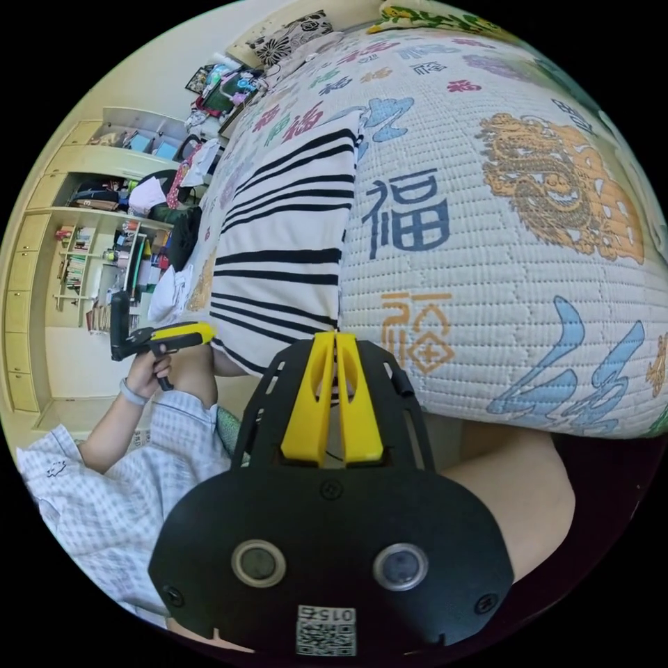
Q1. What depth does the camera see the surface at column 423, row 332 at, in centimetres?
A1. 12.7 centimetres

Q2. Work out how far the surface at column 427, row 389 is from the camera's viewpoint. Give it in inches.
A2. 5.4 inches

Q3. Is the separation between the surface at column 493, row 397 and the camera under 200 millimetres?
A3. Yes

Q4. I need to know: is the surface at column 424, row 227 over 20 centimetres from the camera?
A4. No

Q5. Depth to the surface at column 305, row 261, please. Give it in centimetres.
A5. 17.8 centimetres

